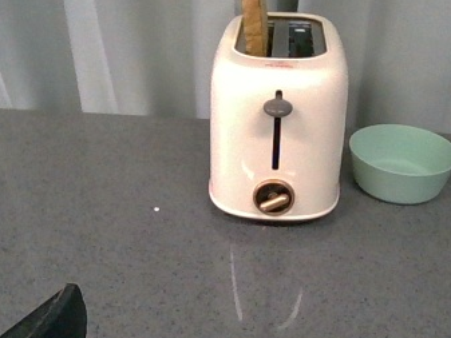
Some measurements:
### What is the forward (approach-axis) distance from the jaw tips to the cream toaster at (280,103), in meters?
About 0.351 meters.

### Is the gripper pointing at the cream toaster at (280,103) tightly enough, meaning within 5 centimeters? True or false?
False.

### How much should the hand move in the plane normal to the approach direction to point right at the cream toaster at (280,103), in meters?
Right: 0.021 meters; down: 0.090 meters.

